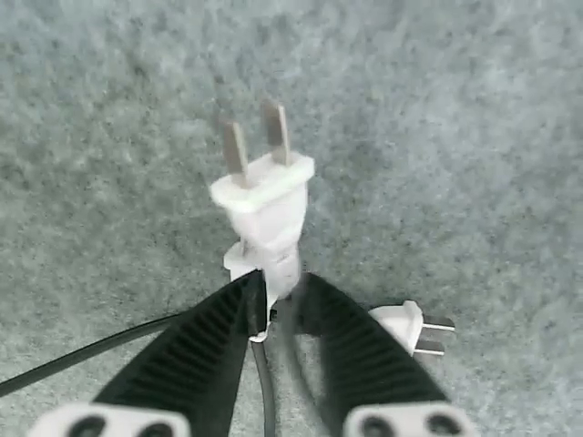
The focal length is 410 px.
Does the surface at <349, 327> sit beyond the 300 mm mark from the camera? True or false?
false

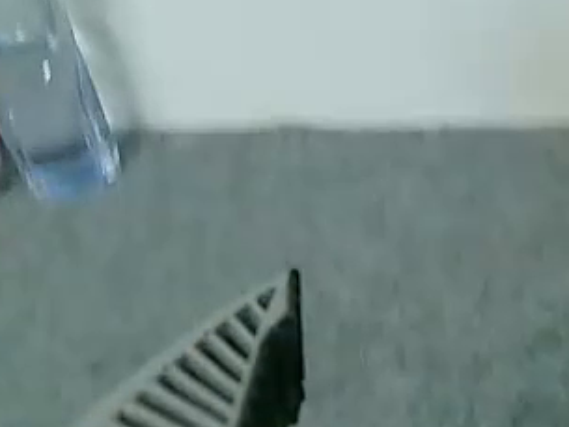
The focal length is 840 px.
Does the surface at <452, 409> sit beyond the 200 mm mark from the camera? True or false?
true

